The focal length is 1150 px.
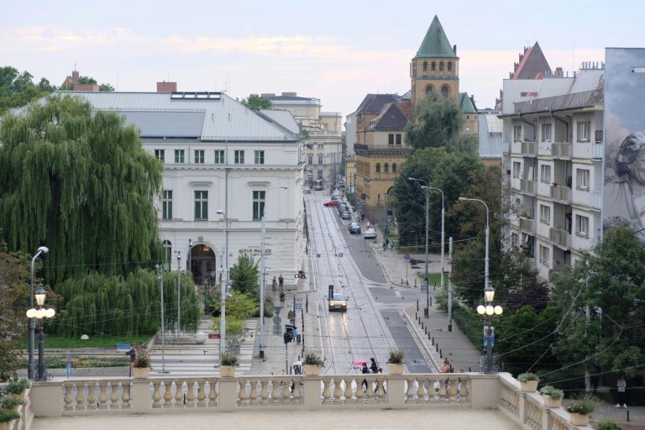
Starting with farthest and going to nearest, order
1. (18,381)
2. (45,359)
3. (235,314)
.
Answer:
1. (235,314)
2. (45,359)
3. (18,381)

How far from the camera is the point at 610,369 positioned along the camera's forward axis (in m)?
45.2

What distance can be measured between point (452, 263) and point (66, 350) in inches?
926

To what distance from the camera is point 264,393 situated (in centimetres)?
2339

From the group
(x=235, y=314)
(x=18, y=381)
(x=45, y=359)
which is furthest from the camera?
(x=235, y=314)

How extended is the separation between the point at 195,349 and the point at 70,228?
30.4 feet

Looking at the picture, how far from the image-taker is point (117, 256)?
54.0m

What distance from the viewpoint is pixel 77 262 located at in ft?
174

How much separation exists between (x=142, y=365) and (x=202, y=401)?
1.45m

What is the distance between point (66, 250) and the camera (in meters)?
53.1

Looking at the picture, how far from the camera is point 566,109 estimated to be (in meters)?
56.9

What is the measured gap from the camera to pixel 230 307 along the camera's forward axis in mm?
61625

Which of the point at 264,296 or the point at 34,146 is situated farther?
the point at 264,296

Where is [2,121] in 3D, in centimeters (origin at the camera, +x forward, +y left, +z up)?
(5456, 1511, 443)

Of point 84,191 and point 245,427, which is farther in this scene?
point 84,191

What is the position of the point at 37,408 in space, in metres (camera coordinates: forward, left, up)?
(22.86, 5.65, -3.83)

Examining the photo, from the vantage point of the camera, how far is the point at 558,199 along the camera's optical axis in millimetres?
59000

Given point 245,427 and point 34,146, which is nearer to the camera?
point 245,427

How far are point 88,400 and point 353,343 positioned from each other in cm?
3835

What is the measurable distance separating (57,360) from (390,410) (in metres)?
30.4

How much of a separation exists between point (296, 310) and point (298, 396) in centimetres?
4916

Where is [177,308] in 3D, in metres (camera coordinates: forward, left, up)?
(54.41, 6.83, -4.41)

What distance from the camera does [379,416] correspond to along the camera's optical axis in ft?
75.0
